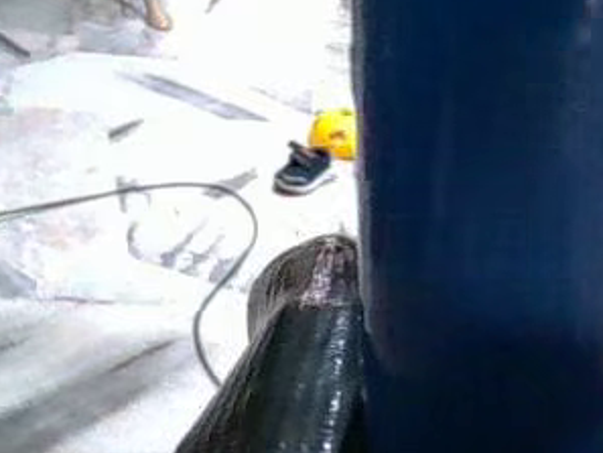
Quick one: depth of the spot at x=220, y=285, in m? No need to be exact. 1.37
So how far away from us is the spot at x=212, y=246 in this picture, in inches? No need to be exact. 57
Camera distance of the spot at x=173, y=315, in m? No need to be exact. 1.30
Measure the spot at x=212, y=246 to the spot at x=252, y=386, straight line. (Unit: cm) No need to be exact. 140
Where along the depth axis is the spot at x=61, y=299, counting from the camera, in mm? 1294
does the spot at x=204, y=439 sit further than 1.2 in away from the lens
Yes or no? Yes.
